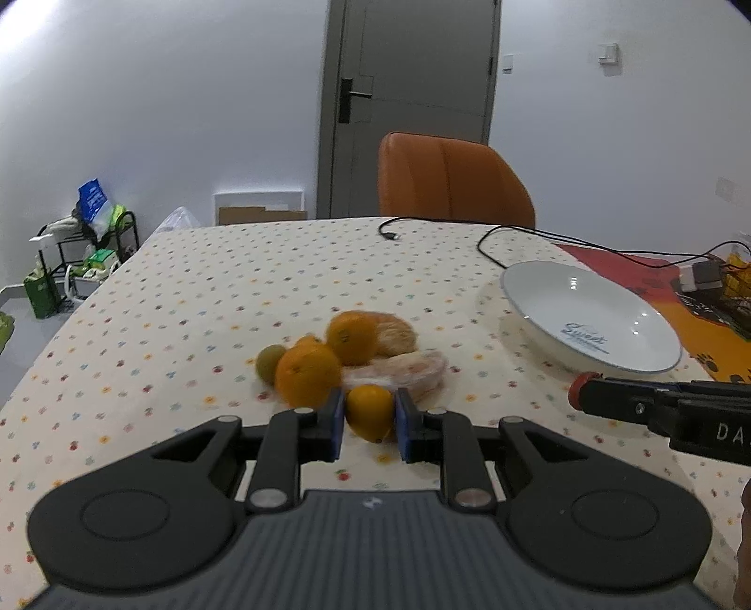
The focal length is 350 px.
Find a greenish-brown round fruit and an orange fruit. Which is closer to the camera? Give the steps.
Greenish-brown round fruit: pixel (267, 361), depth ≈ 22.6 cm
Orange fruit: pixel (309, 369), depth ≈ 20.1 cm
Comparison: 20.1 < 22.6
Closer: orange fruit
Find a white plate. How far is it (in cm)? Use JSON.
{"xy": [590, 314], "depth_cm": 34.8}
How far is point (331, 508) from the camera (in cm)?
5.6
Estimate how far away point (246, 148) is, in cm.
149.8
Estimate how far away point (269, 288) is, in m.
0.353
